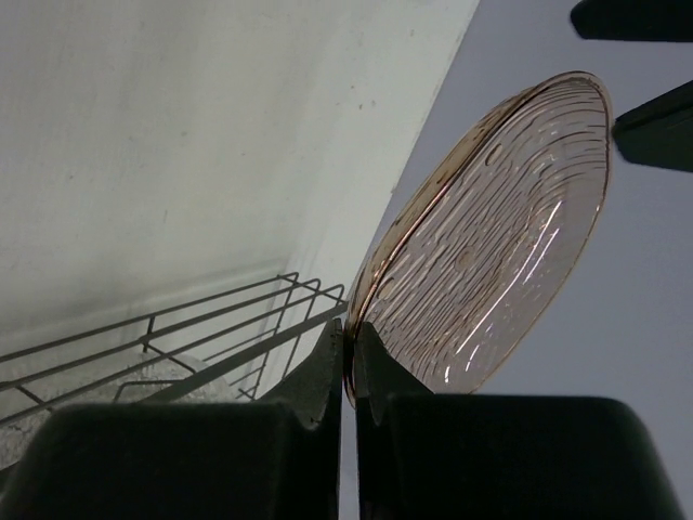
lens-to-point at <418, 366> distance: 19.0 cm
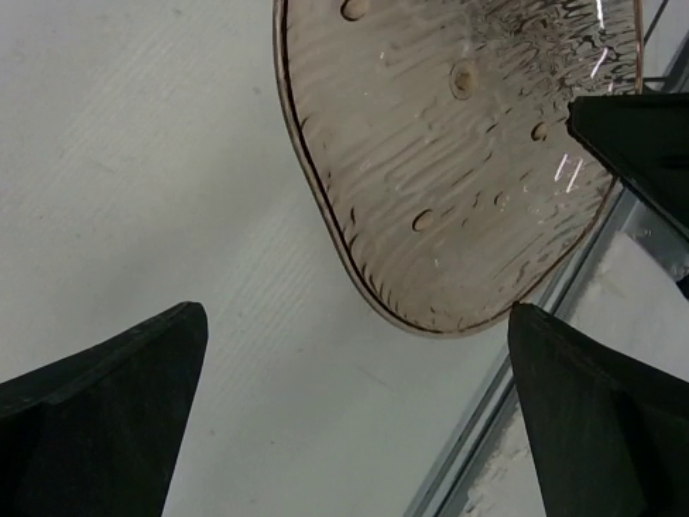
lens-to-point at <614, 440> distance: 8.1 cm
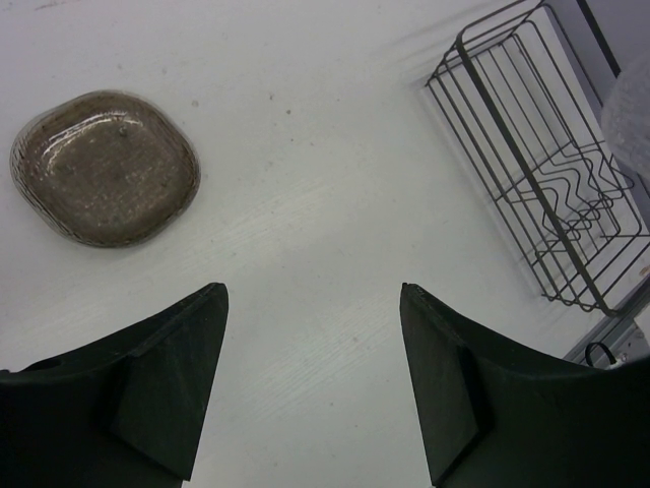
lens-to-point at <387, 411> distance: 47.6 cm
